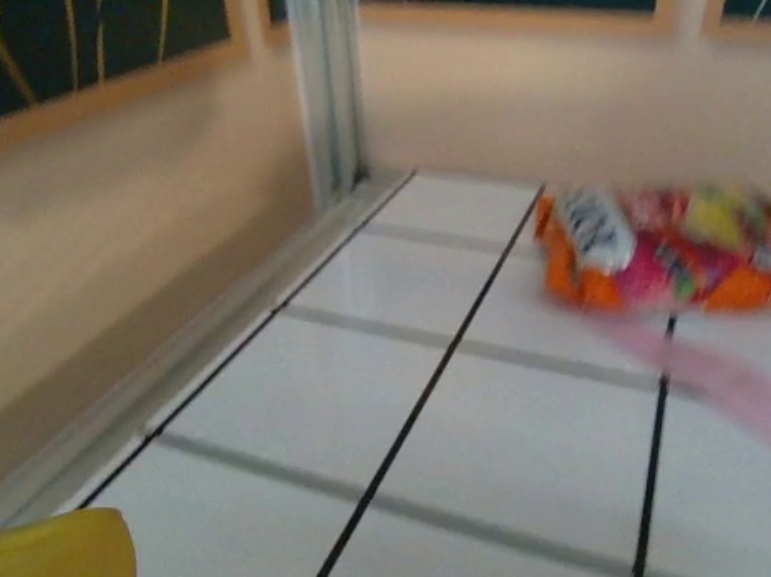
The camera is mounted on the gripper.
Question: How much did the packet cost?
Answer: The photo can't tell me that.

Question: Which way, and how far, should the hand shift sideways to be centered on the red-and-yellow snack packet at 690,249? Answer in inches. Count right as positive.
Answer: 4.8

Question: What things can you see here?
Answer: A colourful packet, a pink strip, white tiles, a yellow object at the edge, and walls with framed dark panels.

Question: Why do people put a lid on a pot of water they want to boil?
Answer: It traps heat, so the water boils sooner.

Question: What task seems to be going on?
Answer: Possibly reaching for or moving something on the tiles, but it isn't clear.

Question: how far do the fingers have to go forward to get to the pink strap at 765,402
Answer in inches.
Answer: 6.7

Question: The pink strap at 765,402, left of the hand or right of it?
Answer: right

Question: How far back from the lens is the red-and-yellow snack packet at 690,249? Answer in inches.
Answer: 13.1

